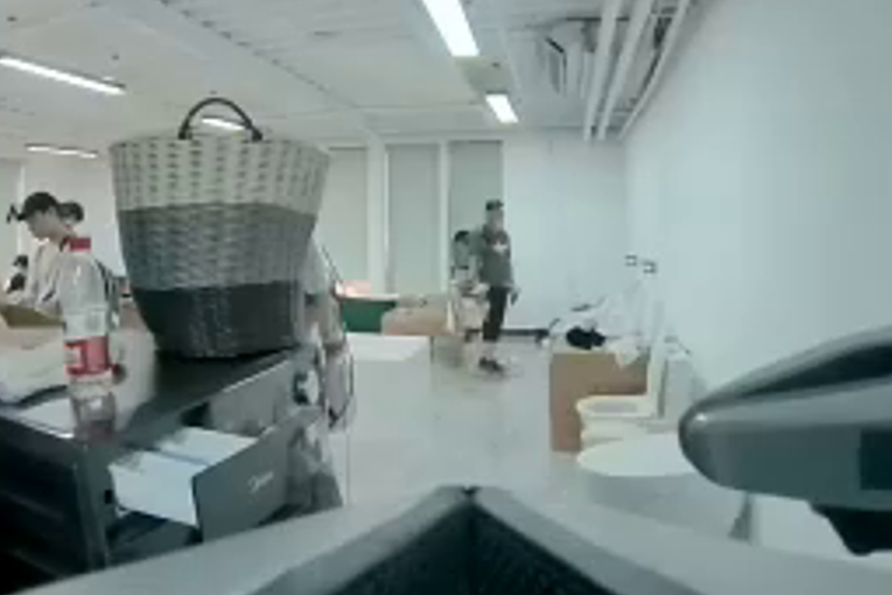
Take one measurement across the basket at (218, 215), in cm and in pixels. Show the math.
Real size: about 36.6 cm
Opposite edges: (120, 229), (313, 229)
Size in the image = 313 - 120 = 193 px
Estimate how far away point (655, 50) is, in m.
3.393
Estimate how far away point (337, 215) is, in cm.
476.6
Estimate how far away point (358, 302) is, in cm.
466.2
